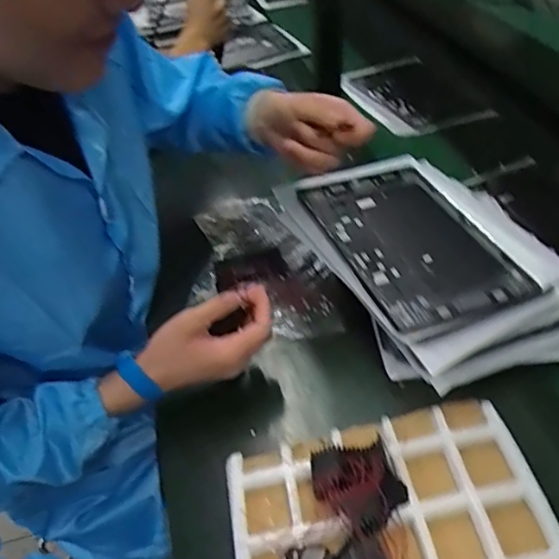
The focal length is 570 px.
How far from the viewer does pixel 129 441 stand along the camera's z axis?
0.651 metres

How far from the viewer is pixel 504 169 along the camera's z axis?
83.8 cm

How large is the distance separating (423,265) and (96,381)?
1.170 feet

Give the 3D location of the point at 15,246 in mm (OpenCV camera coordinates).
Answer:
(-214, -26, 457)

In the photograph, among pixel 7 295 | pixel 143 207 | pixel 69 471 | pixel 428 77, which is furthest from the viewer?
pixel 428 77

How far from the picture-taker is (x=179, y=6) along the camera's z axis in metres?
1.314

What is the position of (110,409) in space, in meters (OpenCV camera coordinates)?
(-0.161, 0.123, 0.531)

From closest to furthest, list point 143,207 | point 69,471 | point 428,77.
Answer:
1. point 69,471
2. point 143,207
3. point 428,77

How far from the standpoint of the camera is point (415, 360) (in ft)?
1.746

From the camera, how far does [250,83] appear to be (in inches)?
26.22

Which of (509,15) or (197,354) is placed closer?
(197,354)

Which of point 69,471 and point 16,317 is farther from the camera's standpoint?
point 69,471

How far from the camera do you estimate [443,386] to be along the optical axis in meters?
0.533

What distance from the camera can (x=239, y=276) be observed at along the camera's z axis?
706 millimetres

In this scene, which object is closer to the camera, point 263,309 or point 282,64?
point 263,309

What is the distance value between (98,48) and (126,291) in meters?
0.273

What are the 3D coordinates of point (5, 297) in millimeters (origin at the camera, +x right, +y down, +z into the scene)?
(-217, 14, 446)

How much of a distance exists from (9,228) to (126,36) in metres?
0.269

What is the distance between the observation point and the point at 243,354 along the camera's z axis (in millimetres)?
548

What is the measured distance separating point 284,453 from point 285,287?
0.260 metres

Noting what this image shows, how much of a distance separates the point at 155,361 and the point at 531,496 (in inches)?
13.62

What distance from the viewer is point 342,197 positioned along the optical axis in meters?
0.692

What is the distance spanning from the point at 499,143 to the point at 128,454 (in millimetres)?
700
